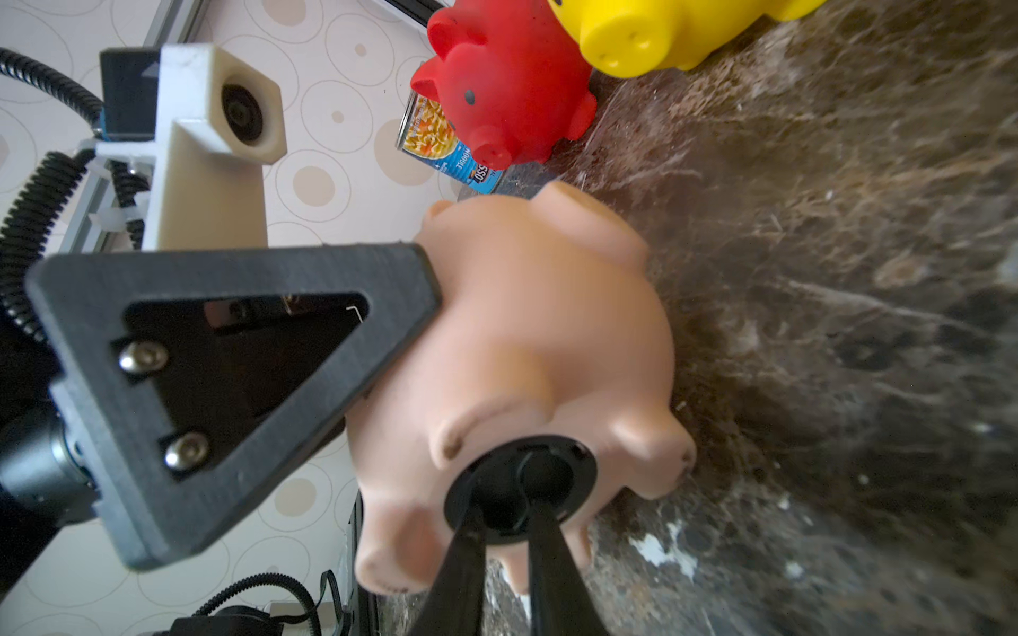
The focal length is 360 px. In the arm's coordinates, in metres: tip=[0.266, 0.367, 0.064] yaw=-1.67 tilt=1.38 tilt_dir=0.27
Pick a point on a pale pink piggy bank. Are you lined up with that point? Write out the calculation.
Pale pink piggy bank: at (517, 409)
Going straight down, the gripper lands at: (509, 519)
Gap right in the image ≈ 0.033 m
Gap up in the image ≈ 0.012 m
Image right, in the arm's axes = (cos(yaw), sin(yaw)) = (cos(-1.67), sin(-1.67)) = (-0.099, -0.995)
Image up, in the arm's axes = (-sin(yaw), cos(yaw)) = (0.995, -0.099)
Move = gap right · image right + gap up · image up = 0.033 · (-0.099, -0.995) + 0.012 · (0.995, -0.099) = (0.009, -0.034) m
Goal = tip + move = (0.266, 0.367) + (0.009, -0.034) = (0.275, 0.333) m
Length of the move = √(0.009² + (-0.034)²) = 0.035 m
Lined up (within 0.02 m)? 0.035 ≥ 0.02, so no
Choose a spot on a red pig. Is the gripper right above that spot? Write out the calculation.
Red pig: at (507, 78)
Going straight down, the gripper lands at: (509, 519)
Gap right in the image ≈ 0.024 m
Gap up in the image ≈ 0.209 m
Image right, in the arm's axes = (cos(yaw), sin(yaw)) = (cos(-1.67), sin(-1.67)) = (-0.099, -0.995)
Image up, in the arm's axes = (-sin(yaw), cos(yaw)) = (0.995, -0.099)
Move = gap right · image right + gap up · image up = 0.024 · (-0.099, -0.995) + 0.209 · (0.995, -0.099) = (0.206, -0.045) m
Goal = tip + move = (0.266, 0.367) + (0.206, -0.045) = (0.472, 0.322) m
Length of the move = √(0.206² + (-0.045)²) = 0.211 m
Lined up (within 0.02 m)? 0.211 ≥ 0.02, so no
